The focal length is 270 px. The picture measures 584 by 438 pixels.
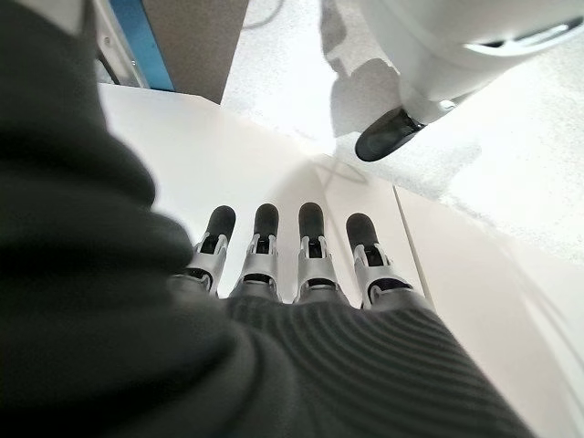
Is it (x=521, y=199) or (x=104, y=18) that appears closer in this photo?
(x=104, y=18)

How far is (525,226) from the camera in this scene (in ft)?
1.696

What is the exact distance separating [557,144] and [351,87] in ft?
1.187

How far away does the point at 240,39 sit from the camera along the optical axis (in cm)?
56.6

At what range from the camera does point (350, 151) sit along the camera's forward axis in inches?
22.51

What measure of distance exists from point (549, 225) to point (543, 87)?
0.248 m

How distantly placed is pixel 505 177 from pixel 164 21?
0.754m

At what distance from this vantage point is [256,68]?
1.889 feet

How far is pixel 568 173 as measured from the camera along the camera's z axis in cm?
46.2

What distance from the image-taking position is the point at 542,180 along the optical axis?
48.1cm

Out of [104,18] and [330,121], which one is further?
[330,121]

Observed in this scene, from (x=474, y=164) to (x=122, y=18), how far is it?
24.01 inches

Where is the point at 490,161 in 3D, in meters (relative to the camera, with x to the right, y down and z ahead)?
(0.407, -0.108, 0.499)

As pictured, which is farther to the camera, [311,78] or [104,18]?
[311,78]

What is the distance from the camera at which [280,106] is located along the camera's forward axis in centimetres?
58.6

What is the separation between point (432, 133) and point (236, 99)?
0.405m

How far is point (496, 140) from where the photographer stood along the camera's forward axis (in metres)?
0.486

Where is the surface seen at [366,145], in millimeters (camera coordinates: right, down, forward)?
(188, -143, 524)

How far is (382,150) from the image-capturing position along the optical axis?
0.514 metres

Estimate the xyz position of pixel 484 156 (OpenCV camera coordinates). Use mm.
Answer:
(396, -117, 501)
